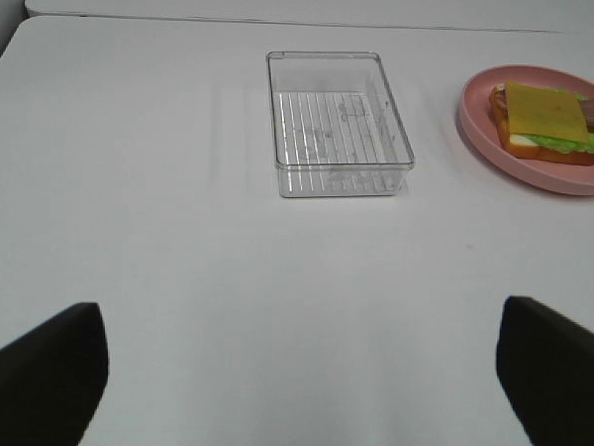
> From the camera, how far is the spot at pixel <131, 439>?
around 33.8 cm
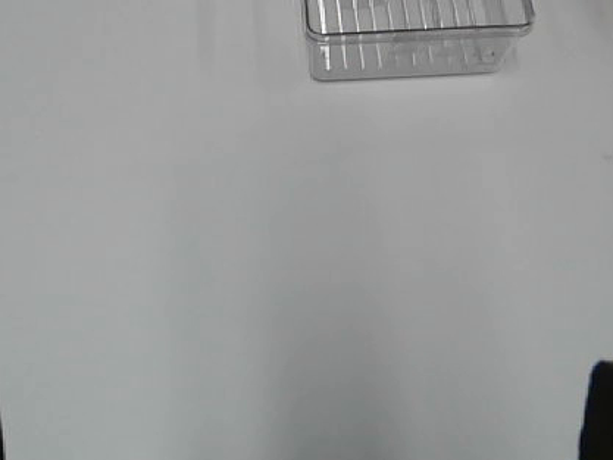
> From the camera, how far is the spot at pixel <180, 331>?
around 39.1 cm
